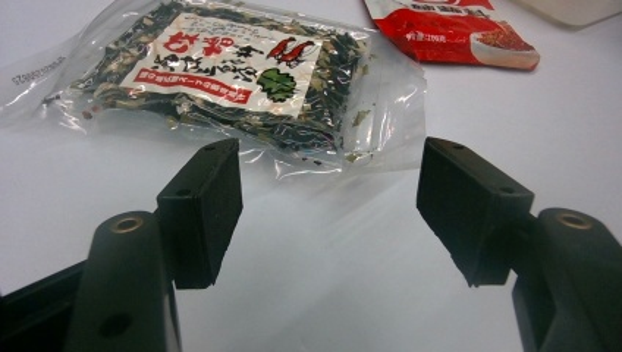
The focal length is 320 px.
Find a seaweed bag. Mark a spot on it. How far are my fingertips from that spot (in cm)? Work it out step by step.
Where the fingertips would meet: at (325, 162), depth: about 10.8 cm
Seaweed bag: at (294, 82), depth: about 21.8 cm
Forward = object depth - fingertip depth = 21.8 - 10.8 = 11.0 cm
Right of the fingertips: about -1.6 cm
Down from the fingertips: about -5.9 cm
Total distance = sqrt(forward^2 + right^2 + down^2) = sqrt(11.0^2 + (-1.6)^2 + (-5.9)^2) = 12.6 cm
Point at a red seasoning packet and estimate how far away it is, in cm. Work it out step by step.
Position in the image: (446, 31)
Opposite edges: (377, 24), (519, 36)
Size in the image = sqrt((519 - 377)^2 + (36 - 24)^2) = 143 px
Real size: about 12.9 cm
Distance from the camera = focal length * real size / size in the image = 320 * 12.9 / 143 = 28.9 cm
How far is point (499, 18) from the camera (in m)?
0.344
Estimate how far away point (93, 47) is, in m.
0.226
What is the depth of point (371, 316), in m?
0.148
